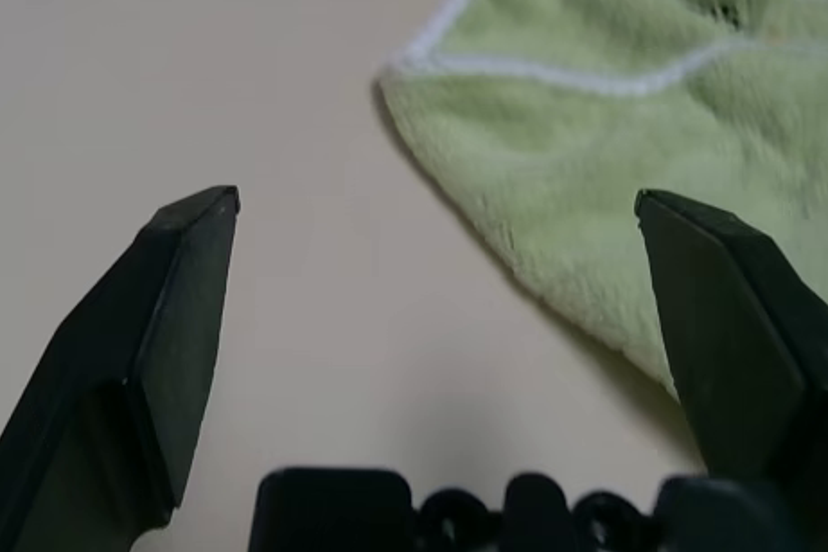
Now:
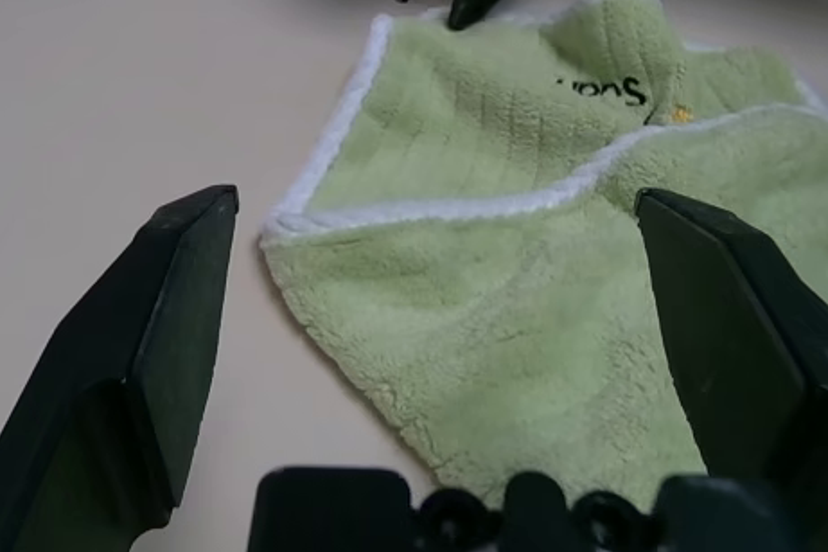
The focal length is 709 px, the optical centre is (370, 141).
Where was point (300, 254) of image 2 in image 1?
[418, 89]
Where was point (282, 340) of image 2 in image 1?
[394, 155]
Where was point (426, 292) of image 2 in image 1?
[521, 136]
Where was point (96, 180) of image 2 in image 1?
[241, 15]
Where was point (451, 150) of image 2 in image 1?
[556, 35]
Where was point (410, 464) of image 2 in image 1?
[492, 257]
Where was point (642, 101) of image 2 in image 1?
[738, 18]
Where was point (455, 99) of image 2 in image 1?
out of view
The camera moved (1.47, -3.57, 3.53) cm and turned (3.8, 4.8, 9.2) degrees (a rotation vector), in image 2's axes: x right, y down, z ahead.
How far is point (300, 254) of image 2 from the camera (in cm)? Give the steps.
Match in image 1: (418, 89)
Lens distortion: small
Corrected for the turn = (418, 89) rotated by (-3.8, -4.8, -9.2) degrees = (354, 134)
Shift in y = 134 − 254 = -120 px
Pixels from centre = 134 − 141 = -7 px
Depth = (focal length × move down − pixels from centre × move ahead) / shift = (709 × (-3.57) − (-7) × 3.53) / (-120) = (-2531.13 − (-24.71)) / (-120) = -2506.42 / (-120) = 20.9 cm
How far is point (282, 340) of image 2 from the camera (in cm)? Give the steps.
Match in image 1: (394, 155)
Lens distortion: small
Corrected for the turn = (394, 155) rotated by (-3.8, -4.8, -9.2) degrees = (341, 203)
Shift in y = 203 − 340 = -137 px
Pixels from centre = 203 − 141 = 62 px
Depth = (focal length × move down − pixels from centre × move ahead) / shift = (709 × (-3.57) − 62 × 3.53) / (-137) = (-2531.13 − 218.86) / (-137) = -2749.99 / (-137) = 20.1 cm
